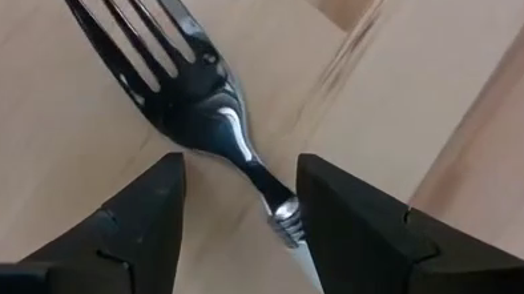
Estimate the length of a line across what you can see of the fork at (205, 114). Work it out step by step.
Physical size ≈ 2.0 cm
Opposite edges: (171, 140), (239, 89)
Apparent size = sqrt((239 - 171)^2 + (140 - 89)^2) = 85 px
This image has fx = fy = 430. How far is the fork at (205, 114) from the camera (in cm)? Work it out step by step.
Depth = focal length * physical size / apparent size = 430 * 2.0 / 85 = 10.1 cm
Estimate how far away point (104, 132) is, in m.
0.097
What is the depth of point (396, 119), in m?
0.111
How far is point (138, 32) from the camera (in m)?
0.096
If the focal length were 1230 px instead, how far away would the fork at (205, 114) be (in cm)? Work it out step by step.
Depth = focal length * physical size / apparent size = 1230 * 2.0 / 85 = 28.9 cm
